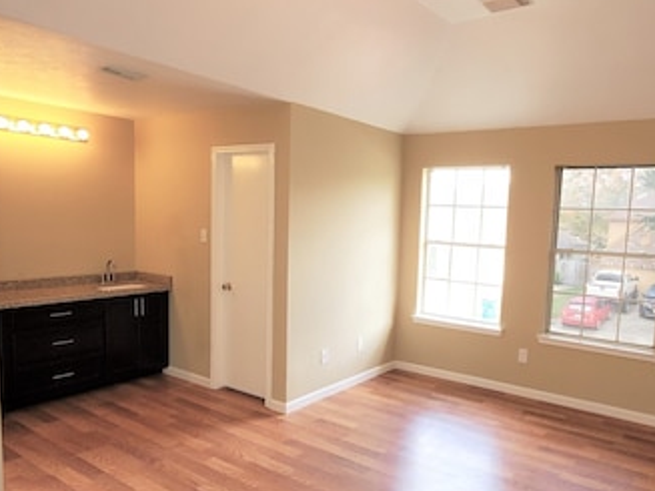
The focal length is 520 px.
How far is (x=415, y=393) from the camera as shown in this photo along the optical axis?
4.50 meters

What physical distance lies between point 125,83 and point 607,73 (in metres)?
3.33

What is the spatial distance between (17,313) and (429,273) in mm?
3490

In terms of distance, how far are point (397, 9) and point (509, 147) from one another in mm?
1714

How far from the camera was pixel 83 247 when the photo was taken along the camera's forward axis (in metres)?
4.95

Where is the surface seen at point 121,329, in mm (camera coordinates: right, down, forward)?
(-1757, 752, 4692)

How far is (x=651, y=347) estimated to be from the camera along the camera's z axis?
12.5ft

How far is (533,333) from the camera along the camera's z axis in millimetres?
4347

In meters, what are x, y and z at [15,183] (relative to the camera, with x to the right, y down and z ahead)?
(-2.49, -0.48, 4.56)

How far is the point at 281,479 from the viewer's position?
9.99ft

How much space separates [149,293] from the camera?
486 centimetres

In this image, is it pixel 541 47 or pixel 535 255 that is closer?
pixel 541 47

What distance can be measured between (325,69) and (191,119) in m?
1.51

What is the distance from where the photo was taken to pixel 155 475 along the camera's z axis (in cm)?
313

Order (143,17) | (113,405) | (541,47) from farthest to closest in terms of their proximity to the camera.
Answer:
(113,405), (541,47), (143,17)

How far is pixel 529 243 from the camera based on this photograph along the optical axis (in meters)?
4.38

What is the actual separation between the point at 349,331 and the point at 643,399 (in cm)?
252

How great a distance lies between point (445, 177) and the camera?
5.03 m

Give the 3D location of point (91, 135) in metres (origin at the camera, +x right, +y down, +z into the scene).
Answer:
(-2.04, -0.95, 4.92)

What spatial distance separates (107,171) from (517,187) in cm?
373

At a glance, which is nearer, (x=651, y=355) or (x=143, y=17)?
(x=143, y=17)

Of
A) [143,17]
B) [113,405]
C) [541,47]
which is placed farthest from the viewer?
[113,405]

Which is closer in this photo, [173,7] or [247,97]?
[173,7]
